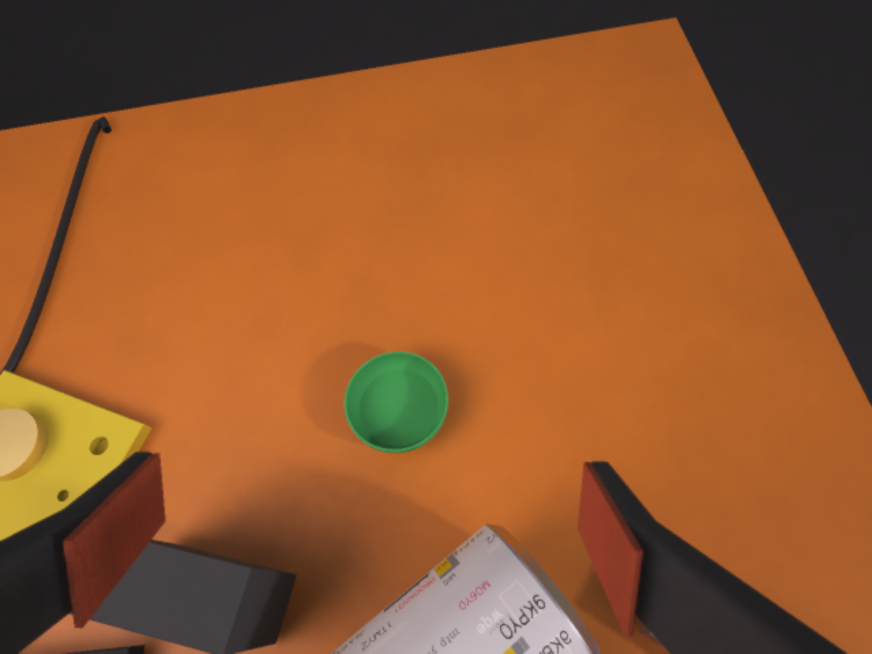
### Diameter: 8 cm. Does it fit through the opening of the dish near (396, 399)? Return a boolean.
false

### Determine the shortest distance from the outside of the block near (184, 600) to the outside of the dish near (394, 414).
~7 cm

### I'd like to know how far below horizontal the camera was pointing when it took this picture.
~65 degrees

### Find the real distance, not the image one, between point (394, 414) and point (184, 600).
~12 cm

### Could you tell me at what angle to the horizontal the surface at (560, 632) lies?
~22 degrees

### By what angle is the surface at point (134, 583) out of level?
~0 degrees

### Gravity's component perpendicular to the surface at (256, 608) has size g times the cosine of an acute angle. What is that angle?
~90 degrees

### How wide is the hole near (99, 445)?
~1 cm

